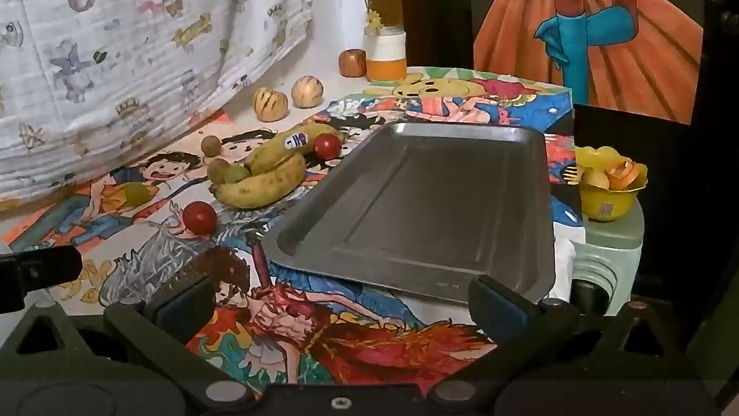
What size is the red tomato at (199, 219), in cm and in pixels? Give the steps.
True size ≈ 2.9 cm
Opposite edges: (199, 201), (199, 235)
Apparent size = 235 − 201 = 34 px
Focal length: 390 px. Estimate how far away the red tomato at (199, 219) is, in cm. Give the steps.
Depth = focal length × true size ÷ apparent size = 390 × 2.9 ÷ 34 = 33.3 cm
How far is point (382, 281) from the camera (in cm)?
24.3
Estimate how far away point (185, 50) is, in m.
0.477
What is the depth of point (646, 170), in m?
0.638
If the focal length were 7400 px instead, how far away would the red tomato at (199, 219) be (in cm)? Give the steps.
Depth = focal length × true size ÷ apparent size = 7400 × 2.9 ÷ 34 = 631.2 cm
